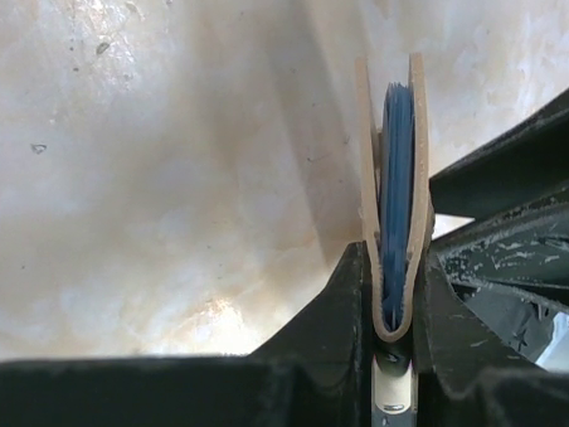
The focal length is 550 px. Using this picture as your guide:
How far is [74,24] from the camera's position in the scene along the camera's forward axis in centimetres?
13.9

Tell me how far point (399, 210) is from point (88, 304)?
3.66 inches

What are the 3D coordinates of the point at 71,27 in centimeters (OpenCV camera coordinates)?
(-5.0, -4.4, 13.9)

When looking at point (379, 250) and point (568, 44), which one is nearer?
point (379, 250)

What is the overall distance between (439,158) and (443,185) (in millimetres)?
80

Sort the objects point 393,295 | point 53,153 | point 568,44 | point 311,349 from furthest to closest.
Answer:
point 568,44 → point 53,153 → point 393,295 → point 311,349

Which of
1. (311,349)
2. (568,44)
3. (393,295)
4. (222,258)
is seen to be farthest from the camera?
(568,44)

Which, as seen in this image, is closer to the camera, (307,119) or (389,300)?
(389,300)

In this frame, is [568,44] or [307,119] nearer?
[307,119]

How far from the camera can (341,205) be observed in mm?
213

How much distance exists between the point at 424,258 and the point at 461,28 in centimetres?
14.5

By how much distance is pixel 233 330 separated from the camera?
198 mm

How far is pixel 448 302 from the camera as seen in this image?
0.098 m

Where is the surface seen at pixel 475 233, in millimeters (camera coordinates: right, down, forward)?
(53, 6, 146)

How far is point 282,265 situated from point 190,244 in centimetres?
3.9

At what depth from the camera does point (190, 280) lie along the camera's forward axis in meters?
0.181

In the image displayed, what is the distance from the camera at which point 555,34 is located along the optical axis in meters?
0.282

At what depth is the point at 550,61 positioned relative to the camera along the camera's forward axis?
0.286m

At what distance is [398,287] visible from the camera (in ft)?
0.364

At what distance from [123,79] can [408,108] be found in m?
0.074

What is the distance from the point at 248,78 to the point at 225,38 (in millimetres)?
14

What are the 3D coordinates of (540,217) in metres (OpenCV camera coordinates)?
(0.068, 0.001, 0.135)

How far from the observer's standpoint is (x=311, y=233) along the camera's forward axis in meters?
0.208
